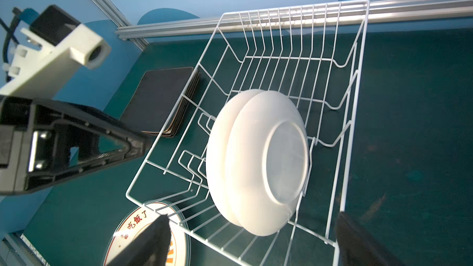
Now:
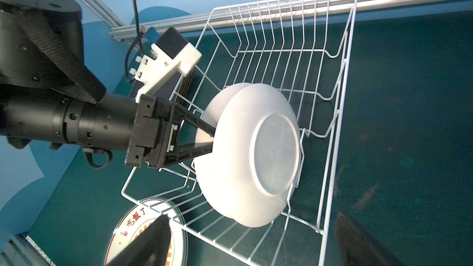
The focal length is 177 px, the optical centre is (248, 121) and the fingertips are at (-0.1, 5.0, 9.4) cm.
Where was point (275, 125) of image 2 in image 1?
[286, 133]
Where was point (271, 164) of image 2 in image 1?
[281, 172]
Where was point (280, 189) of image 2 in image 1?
[288, 197]
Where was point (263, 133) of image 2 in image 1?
[275, 140]
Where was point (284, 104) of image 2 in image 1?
[294, 112]
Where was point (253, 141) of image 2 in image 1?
[266, 148]
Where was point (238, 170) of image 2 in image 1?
[250, 177]
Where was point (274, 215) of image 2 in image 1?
[281, 224]
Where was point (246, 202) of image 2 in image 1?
[255, 210]
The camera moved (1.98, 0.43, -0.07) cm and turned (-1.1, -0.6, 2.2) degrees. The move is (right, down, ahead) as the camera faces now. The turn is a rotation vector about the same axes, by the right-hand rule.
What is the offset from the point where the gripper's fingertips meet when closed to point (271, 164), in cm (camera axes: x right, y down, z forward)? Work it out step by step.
Same point in image 1: (281, 172)
Lens distortion: small
Without the rotation = (281, 172) rotated by (1.1, 0.6, -2.2) degrees = (285, 167)
Parallax in x = 285 - 271 = 14 px
Pixels from centre = 285 - 248 = 37 px
Depth = (focal length * move right - pixels from centre * move ahead) / parallax = (177 * 1.98 - 37 * (-0.07)) / 14 = (350.46 - (-2.59)) / 14 = 353.05 / 14 = 25.2 cm
Right of the camera ~ 3.3 cm
Down from the camera ~ 5.7 cm
Offset = (right, down, depth) - fingertips = (3.3, 5.7, 25.2) - (-0.1, 5.0, 9.4) = (3.4, 0.7, 15.8) cm
Between the fingers? no
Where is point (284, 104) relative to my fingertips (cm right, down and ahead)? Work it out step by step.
Same point in image 1: (294, 112)
Lens distortion: small
Without the rotation = (294, 112) rotated by (1.1, 0.6, -2.2) degrees = (296, 107)
Parallax in x = 296 - 284 = 12 px
Pixels from centre = 296 - 248 = 48 px
Depth = (focal length * move right - pixels from centre * move ahead) / parallax = (177 * 1.98 - 48 * (-0.07)) / 12 = (350.46 - (-3.36)) / 12 = 353.82 / 12 = 29.5 cm
Right of the camera = (x - centre x) * depth / focal length = (284 - 248) * 29.5 / 177 = 6.0 cm
Down from the camera = (y - centre y) * depth / focal length = (104 - 121) * 29.5 / 177 = -2.8 cm
Offset = (right, down, depth) - fingertips = (6.0, -2.8, 29.5) - (-0.1, 5.0, 9.4) = (6.1, -7.8, 20.1) cm
Between the fingers? no
